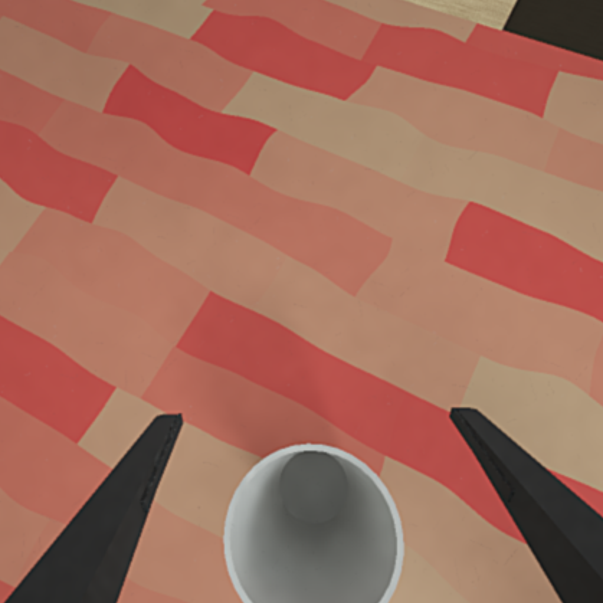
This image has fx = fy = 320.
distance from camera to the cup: 22.2 centimetres.
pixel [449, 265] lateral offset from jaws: 14.0 centimetres right.
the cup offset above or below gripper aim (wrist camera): 15.9 centimetres down.
